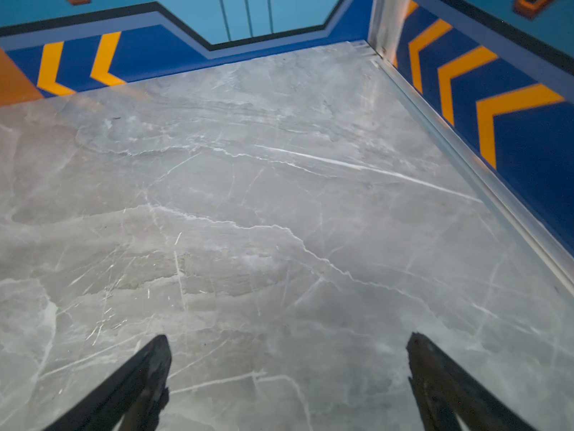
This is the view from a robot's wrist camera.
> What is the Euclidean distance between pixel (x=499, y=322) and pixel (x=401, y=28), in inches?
around 17.1 in
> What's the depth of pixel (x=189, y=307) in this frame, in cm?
around 18.8 cm
